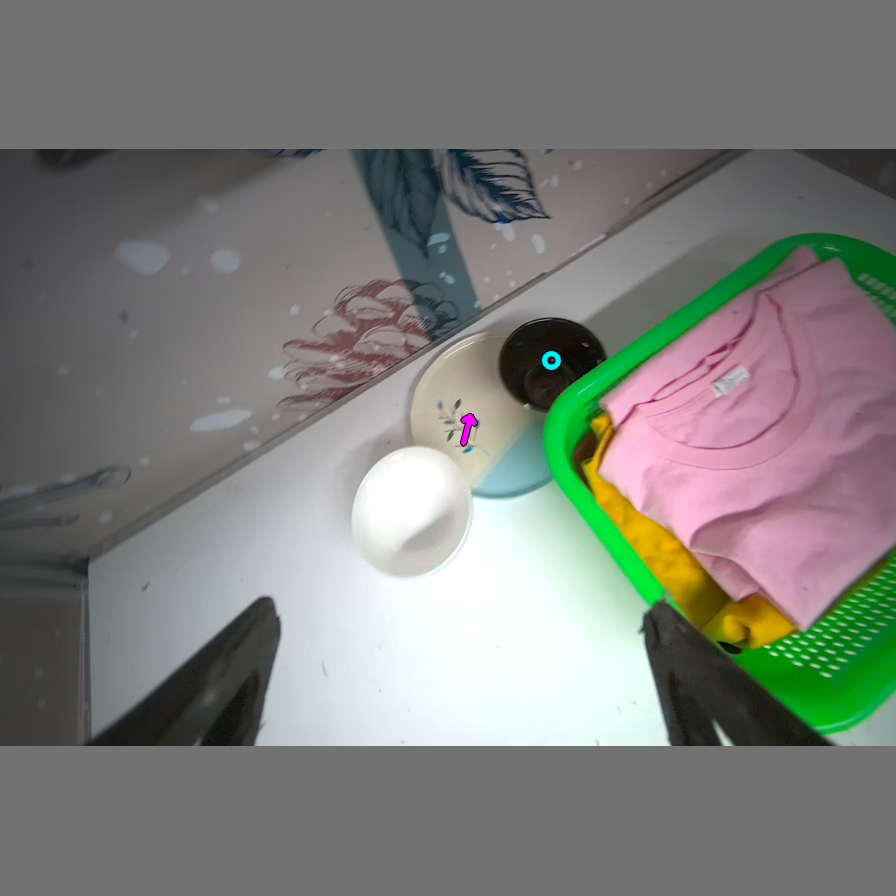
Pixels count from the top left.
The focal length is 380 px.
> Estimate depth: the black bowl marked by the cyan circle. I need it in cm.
43.7
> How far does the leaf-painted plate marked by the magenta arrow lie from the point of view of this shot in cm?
45.0
